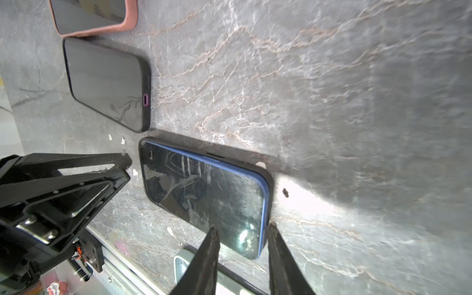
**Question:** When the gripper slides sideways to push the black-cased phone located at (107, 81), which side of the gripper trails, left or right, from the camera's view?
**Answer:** right

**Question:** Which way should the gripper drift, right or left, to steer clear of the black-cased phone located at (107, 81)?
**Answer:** right

